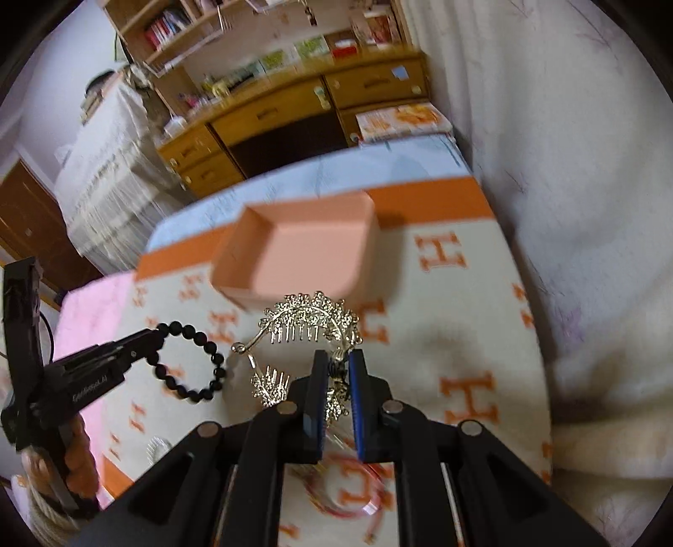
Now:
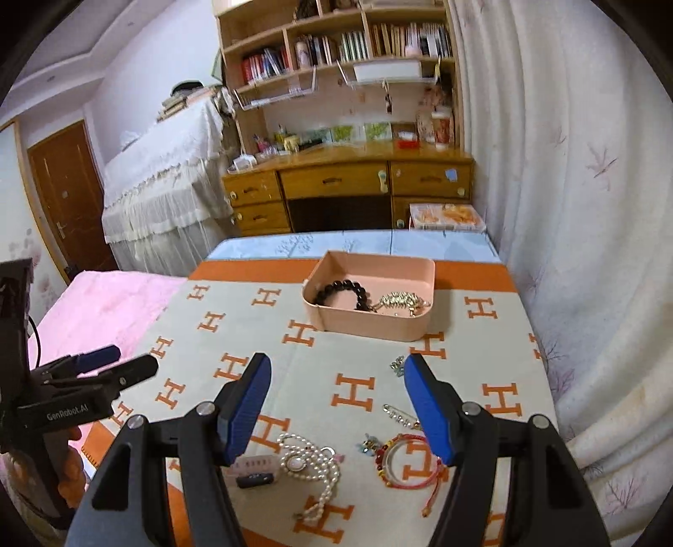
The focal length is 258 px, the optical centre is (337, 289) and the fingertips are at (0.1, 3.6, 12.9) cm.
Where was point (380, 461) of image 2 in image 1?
[310, 486]
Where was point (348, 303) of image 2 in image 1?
[269, 275]
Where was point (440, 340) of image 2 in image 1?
[379, 313]
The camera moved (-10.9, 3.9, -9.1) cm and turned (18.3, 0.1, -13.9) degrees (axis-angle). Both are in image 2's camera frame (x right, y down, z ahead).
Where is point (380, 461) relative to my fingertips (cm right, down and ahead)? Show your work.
Same point in image 1: (310, 486)
Lens distortion: too large to triangulate
Depth by eye: about 20.3 cm
Right of the camera: about 4.0 cm
Down from the camera: about 16.3 cm
From the fingertips = (right, down, depth) - fingertips = (4.0, 16.3, 20.3) - (0.1, 3.6, 12.9) = (3.9, 12.7, 7.4) cm
Would the fingertips close on that exact spot? no
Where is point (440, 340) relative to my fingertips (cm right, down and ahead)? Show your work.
Same point in image 1: (379, 313)
Lens distortion: too large to triangulate
Depth by eye: about 30.9 cm
Right of the camera: about 13.2 cm
Down from the camera: about 6.5 cm
From the fingertips = (right, down, depth) - fingertips = (13.2, 6.5, 30.9) - (0.1, 3.6, 12.9) = (13.1, 2.9, 18.0) cm
Would the fingertips close on that exact spot? no
